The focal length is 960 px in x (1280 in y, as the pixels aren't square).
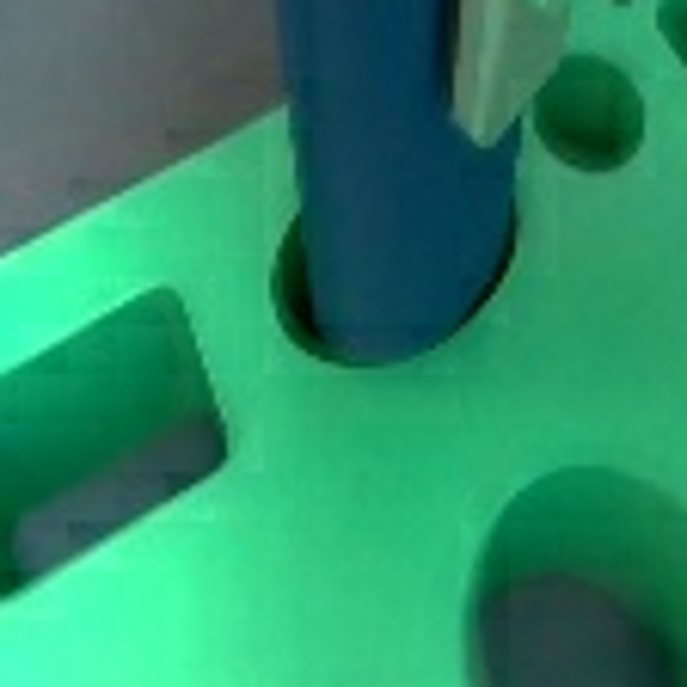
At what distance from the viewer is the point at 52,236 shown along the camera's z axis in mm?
207

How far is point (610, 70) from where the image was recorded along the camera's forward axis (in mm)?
223

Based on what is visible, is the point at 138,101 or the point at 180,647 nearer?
the point at 180,647

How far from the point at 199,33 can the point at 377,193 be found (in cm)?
15.6

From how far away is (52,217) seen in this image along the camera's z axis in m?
0.267

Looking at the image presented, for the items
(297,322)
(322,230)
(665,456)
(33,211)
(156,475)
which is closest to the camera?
(322,230)

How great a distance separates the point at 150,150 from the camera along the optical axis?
0.275 meters

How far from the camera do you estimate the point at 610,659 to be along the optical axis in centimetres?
22.3

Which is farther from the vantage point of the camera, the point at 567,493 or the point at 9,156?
the point at 9,156

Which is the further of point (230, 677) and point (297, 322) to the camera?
point (297, 322)

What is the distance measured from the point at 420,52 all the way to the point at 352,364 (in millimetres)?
74

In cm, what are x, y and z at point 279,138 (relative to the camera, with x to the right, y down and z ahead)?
(-1.5, -3.5, 21.5)

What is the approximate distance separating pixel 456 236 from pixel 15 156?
0.525ft

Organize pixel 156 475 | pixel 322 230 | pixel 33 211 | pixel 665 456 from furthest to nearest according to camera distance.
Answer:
pixel 33 211 > pixel 156 475 > pixel 665 456 > pixel 322 230

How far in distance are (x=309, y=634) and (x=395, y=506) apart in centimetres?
2.4

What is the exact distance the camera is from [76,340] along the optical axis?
20.1 centimetres

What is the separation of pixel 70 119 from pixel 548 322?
154 millimetres

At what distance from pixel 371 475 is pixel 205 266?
49 mm

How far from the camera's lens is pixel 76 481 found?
9.26 inches

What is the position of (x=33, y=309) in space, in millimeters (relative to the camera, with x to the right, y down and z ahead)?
(-65, -6, 201)

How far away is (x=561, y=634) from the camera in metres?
0.224

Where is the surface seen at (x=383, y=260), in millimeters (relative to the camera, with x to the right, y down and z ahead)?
(7, -11, 166)

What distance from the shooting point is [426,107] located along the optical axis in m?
0.140
